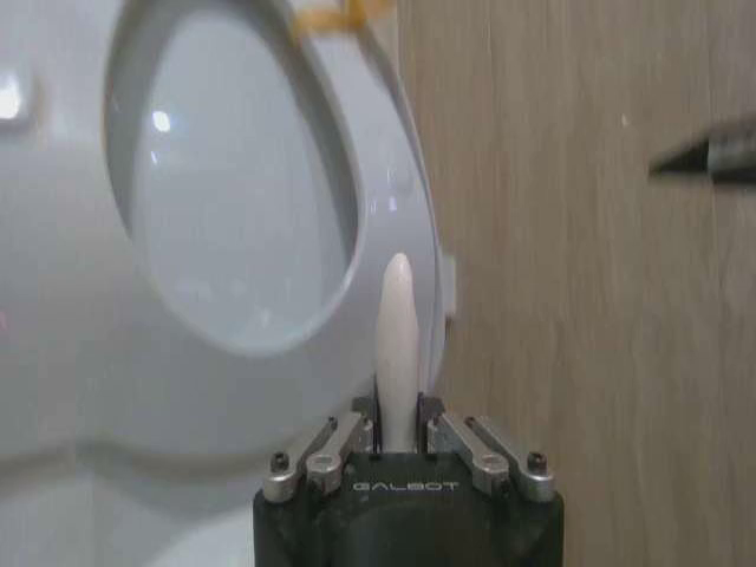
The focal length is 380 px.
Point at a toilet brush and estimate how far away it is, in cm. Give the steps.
Position in the image: (397, 344)
Edges: (376, 353), (418, 353)
Span in pixels = 418 - 376 = 42 px
Actual span ≈ 2.0 cm
Distance from the camera = focal length × actual span / span in pixels = 380 × 2.0 / 42 = 18.1 cm
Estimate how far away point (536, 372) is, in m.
0.635
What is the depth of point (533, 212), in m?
0.645
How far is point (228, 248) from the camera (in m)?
0.351
